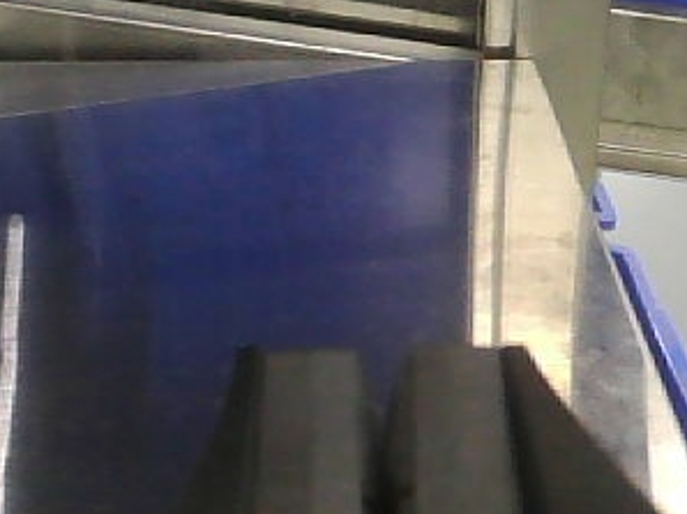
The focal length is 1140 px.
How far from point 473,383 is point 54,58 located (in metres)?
0.526

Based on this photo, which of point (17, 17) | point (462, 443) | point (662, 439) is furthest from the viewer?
point (17, 17)

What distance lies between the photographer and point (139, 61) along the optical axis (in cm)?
59.8

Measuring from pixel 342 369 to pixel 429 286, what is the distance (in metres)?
0.286

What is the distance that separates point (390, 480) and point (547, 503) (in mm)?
15

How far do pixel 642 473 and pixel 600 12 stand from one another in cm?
32.9

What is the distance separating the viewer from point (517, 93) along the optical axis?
554mm

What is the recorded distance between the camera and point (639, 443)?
1.038 feet

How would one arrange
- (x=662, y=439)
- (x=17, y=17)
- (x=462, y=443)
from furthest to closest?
(x=17, y=17) → (x=662, y=439) → (x=462, y=443)

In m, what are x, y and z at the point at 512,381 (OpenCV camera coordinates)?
(0.016, 0.012, 0.108)

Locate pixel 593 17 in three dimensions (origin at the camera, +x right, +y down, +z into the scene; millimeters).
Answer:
(130, -125, 579)

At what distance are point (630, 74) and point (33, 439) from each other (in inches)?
17.54

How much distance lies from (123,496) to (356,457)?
21.8 cm

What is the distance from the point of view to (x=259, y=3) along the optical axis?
60.5 cm

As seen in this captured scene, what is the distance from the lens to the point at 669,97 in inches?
26.07

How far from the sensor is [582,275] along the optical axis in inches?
15.64

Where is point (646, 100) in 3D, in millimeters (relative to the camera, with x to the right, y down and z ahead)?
(180, -93, 662)

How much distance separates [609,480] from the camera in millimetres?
92

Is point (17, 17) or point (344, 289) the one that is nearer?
point (344, 289)

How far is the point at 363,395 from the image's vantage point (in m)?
0.105

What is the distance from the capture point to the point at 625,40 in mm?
641

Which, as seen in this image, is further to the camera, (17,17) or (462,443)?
(17,17)
